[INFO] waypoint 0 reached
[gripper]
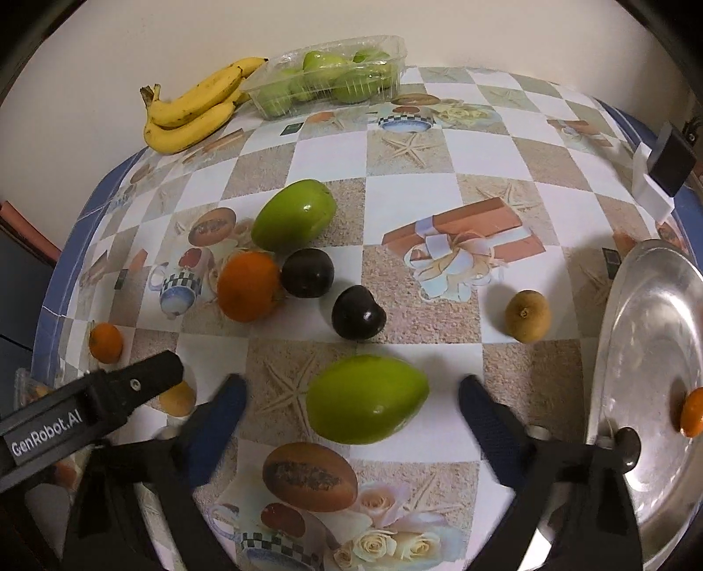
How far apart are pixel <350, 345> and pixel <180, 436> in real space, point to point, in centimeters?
9.6 centimeters.
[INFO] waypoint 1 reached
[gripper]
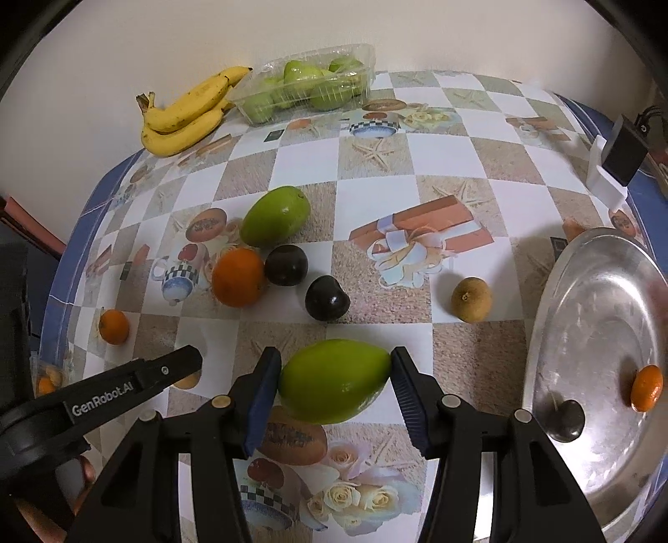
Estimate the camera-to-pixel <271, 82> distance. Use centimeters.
27.2 centimeters.
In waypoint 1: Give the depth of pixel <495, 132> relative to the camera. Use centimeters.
19.3 centimeters.
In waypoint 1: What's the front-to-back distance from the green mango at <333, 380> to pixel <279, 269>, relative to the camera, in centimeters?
6.3 centimeters.
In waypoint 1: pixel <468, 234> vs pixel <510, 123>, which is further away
Pixel <510, 123>.
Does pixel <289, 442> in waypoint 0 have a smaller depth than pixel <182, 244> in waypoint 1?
Yes.
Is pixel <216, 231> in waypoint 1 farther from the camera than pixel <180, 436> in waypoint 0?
Yes.
